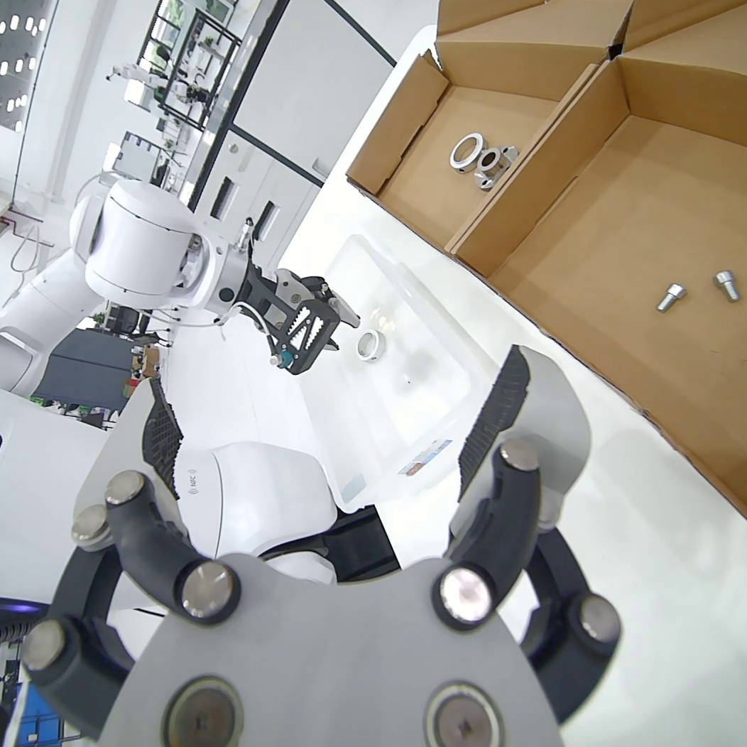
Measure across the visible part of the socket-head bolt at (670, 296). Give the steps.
Actual size ≈ 2.4 cm
Edge pixels: (657, 310), (682, 285)
Size in the image = √((682 − 657)² + (310 − 285)²) = 35 px
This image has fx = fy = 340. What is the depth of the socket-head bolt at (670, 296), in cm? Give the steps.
Distance from the camera = focal length × actual size / size in the image = 340 × 2.4 / 35 = 23.3 cm
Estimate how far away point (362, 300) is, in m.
0.554
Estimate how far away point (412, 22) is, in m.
1.944
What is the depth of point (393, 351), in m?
0.480
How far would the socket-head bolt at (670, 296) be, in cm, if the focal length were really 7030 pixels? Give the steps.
Distance from the camera = focal length × actual size / size in the image = 7030 × 2.4 / 35 = 482.1 cm
